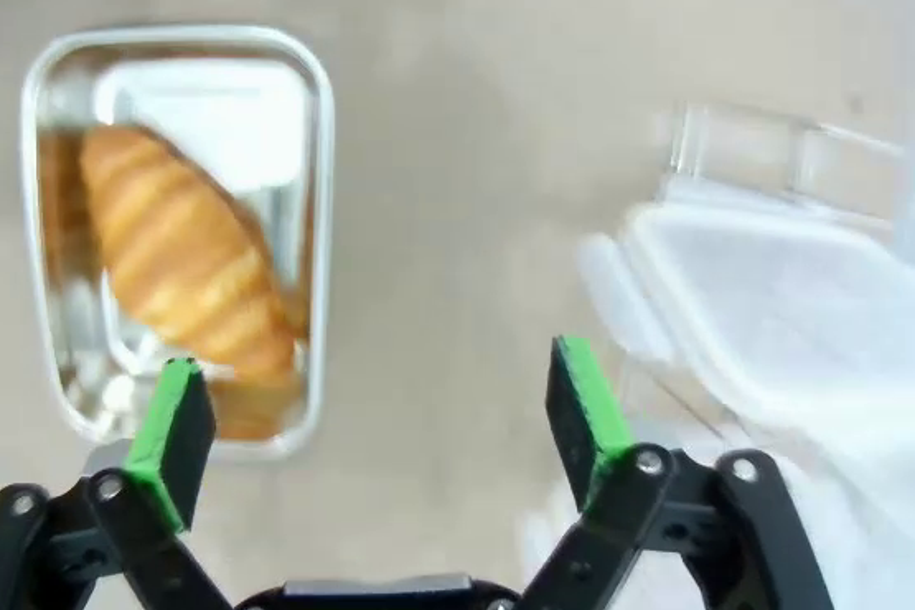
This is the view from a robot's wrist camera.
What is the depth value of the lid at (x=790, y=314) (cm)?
It's roughly 20.2 centimeters from the lens.
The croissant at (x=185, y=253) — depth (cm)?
Roughly 24.5 centimeters.
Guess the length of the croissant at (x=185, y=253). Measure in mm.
It comes to about 109 millimeters.
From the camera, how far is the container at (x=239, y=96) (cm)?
I'd say 27.1 centimeters.
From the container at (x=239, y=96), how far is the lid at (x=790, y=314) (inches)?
They're about 10.2 inches apart.
